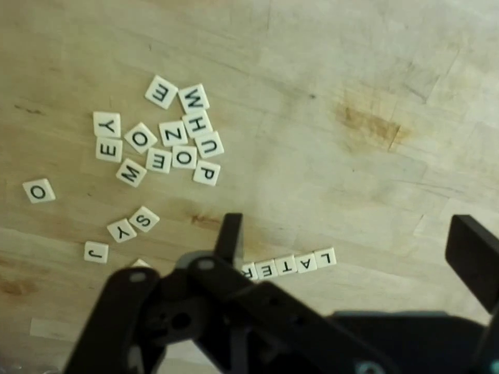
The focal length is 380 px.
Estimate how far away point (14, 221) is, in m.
0.318
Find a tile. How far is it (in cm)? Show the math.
Location: (39, 191)
Edges: (26, 193), (51, 189)
Apparent span = √((51 - 26)² + (193 - 189)²) = 25 px
Actual span ≈ 2.0 cm
Depth = focal length × actual span / apparent span = 380 × 2.0 / 25 = 30.4 cm
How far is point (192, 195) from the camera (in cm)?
32.2
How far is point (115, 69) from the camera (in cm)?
27.4
